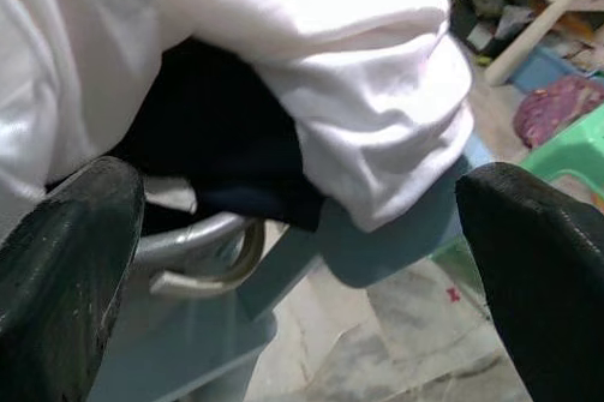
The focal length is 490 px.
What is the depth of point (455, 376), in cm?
92.6
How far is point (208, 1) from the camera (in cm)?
23.5
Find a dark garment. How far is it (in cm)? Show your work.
Location: (211, 127)
Edge pixels: (198, 201), (272, 94)
Size in pixels = √((272 − 198)² + (201 − 94)²) = 130 px
True size ≈ 7.8 cm
Distance from the camera = focal length × true size ÷ size in pixels = 490 × 7.8 ÷ 130 = 29.4 cm
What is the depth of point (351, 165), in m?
0.28
